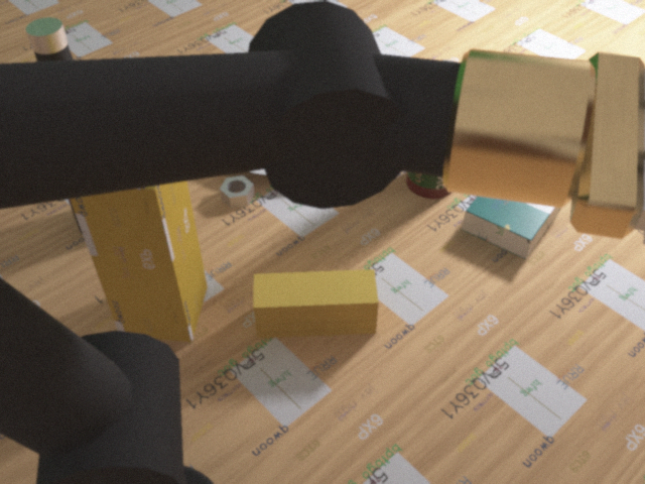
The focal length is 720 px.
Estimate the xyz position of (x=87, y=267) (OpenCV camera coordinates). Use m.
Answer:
(-0.238, 0.026, 0.724)

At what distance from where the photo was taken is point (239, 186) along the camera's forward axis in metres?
0.793

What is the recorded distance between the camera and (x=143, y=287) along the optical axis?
607mm

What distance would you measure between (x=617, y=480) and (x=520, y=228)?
9.97 inches

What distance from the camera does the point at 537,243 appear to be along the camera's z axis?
0.743 m

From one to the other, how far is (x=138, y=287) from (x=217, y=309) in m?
0.100

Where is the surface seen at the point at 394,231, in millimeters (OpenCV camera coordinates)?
(76, -11, 756)

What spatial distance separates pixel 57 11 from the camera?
1071mm

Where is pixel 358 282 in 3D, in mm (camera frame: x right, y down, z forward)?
(32, 37, 648)

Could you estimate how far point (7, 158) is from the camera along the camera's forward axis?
271 mm

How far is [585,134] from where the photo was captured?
326 millimetres

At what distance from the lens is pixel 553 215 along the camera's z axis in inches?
29.66

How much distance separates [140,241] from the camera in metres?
0.564

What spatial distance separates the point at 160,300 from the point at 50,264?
17.7 centimetres

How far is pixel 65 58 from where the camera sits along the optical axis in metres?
0.615

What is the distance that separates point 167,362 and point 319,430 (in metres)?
0.221
